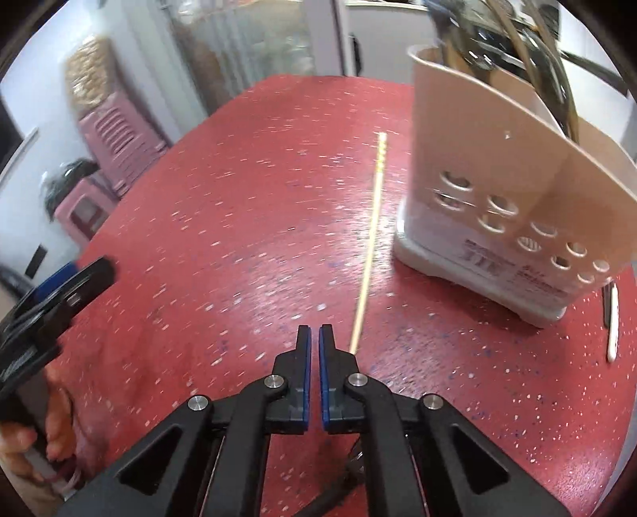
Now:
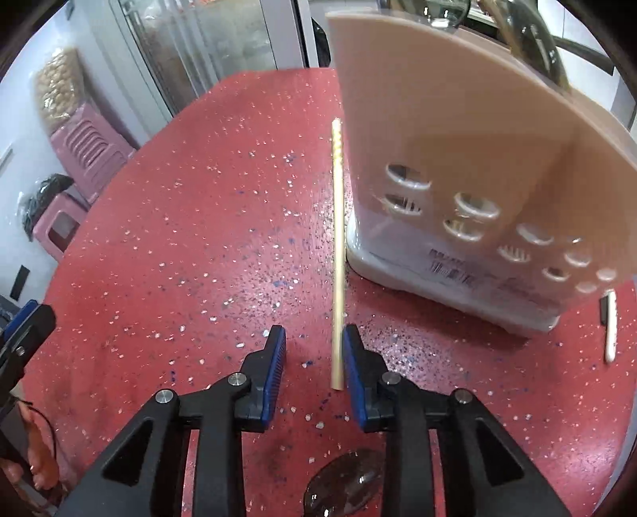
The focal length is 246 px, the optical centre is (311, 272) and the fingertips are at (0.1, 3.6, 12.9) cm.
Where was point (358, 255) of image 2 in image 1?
[404, 244]
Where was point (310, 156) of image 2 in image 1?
[355, 160]
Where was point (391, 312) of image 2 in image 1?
[425, 296]
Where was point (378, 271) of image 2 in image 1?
[418, 258]
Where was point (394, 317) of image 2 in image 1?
[428, 300]
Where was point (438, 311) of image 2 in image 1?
[466, 297]
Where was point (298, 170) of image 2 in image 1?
[345, 170]
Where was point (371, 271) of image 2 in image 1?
[413, 258]
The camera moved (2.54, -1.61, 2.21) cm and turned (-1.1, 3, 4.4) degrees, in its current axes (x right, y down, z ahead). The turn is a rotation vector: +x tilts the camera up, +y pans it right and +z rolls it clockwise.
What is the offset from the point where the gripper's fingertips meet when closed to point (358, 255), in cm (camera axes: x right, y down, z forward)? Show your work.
In image 1: (404, 244)
Lens distortion: too large to triangulate
Depth by eye ≈ 13.5 cm
Right of the camera = (x - centre x) × depth / focal length = (358 - 311) × 13.5 / 246 = 2.6 cm
Down from the camera = (y - centre y) × depth / focal length = (255 - 272) × 13.5 / 246 = -0.9 cm
From the fingertips = (right, down, depth) - fingertips = (2.6, -0.9, 13.5) - (0.1, 3.6, 12.9) = (2.5, -4.5, 0.6) cm
Between the fingers? no
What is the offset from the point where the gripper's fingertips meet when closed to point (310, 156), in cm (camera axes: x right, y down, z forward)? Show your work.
In image 1: (355, 160)
Lens distortion: too large to triangulate
Depth by eye ≈ 21.1 cm
Right of the camera ≈ -0.1 cm
Down from the camera ≈ -10.8 cm
From the fingertips = (right, down, depth) - fingertips = (-0.1, -10.8, 21.1) - (0.1, 3.6, 12.9) = (-0.2, -14.4, 8.2) cm
Between the fingers? no
